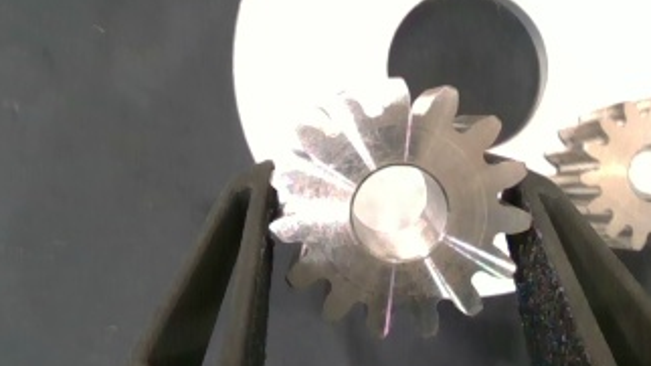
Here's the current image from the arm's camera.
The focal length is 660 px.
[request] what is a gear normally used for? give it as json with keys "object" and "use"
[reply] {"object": "gear", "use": "passing rotation and torque between moving parts of a machine"}
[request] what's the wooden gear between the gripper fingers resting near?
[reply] it's not wooden, it's shiny metal, and it's by a white piece with a round hole
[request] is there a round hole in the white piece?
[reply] yes, there is
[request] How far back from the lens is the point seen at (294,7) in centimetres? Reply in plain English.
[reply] It's about 19.7 cm away.
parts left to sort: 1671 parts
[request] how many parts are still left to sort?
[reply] 1671 parts
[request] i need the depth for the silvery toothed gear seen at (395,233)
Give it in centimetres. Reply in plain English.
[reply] 10.7 cm, roughly.
